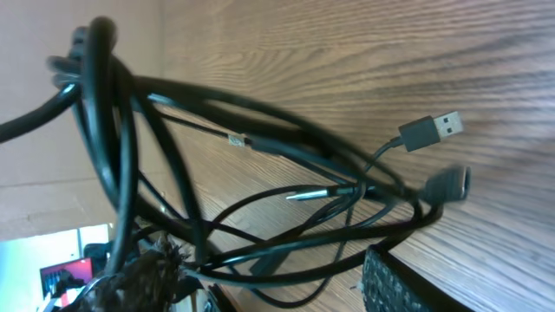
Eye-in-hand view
Can you measure the surface at <468, 120> to the surface at <395, 21>? (in mm) Roughly is fine. roughly 108 millimetres
Tell me the distance from the camera to the surface at <426, 243>. (in mm) Roughly is fine. roughly 241 millimetres
what's the real distance the surface at <221, 160> to the surface at <303, 26>
(in mm) Roughly is fine. roughly 304 millimetres
Given the surface at <303, 26> and the surface at <468, 120>, return the one farther from the camera. the surface at <303, 26>
camera to the surface at <221, 160> distance pls
(in mm) Roughly is fine. roughly 554 millimetres
which is deeper the surface at <319, 78> or the surface at <395, 21> the surface at <319, 78>
How far off is the surface at <319, 78> from the surface at <399, 59>? (in mm) Roughly is fine. roughly 99 millimetres
Find the depth of the surface at <399, 59>. (in mm) Roughly is fine. roughly 249 millimetres
